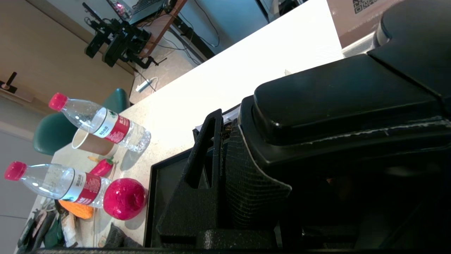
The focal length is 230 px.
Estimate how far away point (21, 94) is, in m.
1.864
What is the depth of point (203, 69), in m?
0.550
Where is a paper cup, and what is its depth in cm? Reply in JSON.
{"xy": [92, 144], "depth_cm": 58.4}
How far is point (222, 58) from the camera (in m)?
0.524
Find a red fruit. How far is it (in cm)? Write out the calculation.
Pixel: (124, 198)
Opposite edges: (113, 216), (136, 181)
Span in pixels = sqrt((136 - 113)^2 + (216 - 181)^2) = 42 px
Actual span ≈ 7.6 cm
Distance from the camera = focal length * actual span / span in pixels = 230 * 7.6 / 42 = 41.6 cm
